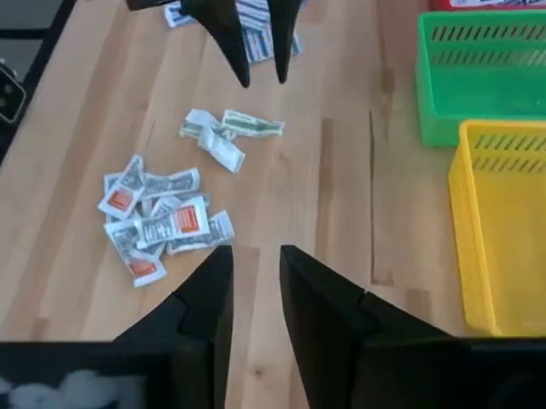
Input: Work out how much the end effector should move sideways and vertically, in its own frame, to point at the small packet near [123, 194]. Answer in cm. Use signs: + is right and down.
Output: [-10.7, 5.6]
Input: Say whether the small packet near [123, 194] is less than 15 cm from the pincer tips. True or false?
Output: false
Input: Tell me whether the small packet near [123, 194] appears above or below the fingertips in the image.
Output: above
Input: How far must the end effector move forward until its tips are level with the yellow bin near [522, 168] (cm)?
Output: 18.8
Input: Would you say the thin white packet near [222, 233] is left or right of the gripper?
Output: left
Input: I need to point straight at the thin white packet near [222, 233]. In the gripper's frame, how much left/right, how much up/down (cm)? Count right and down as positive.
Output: [-1.7, 7.8]
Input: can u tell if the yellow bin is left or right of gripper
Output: right
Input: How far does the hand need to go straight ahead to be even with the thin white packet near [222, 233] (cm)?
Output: 18.6
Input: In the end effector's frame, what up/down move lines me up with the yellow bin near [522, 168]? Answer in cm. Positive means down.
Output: 2.2
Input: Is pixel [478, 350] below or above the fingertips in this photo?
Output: below
